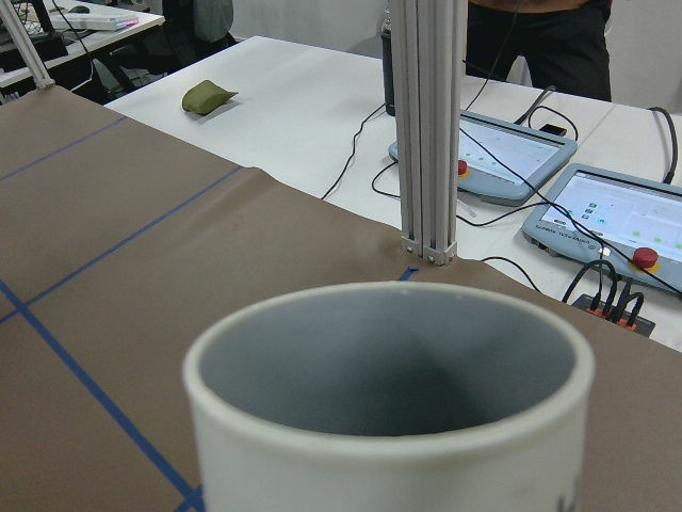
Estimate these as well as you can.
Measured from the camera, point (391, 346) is 14.5 centimetres away.
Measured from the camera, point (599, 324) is 52.5 centimetres away.
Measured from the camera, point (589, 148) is 94.6 centimetres away.
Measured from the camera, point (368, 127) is 112.3 centimetres away.
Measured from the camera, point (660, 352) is 49.1 centimetres away.
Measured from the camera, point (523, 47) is 135.7 centimetres away.
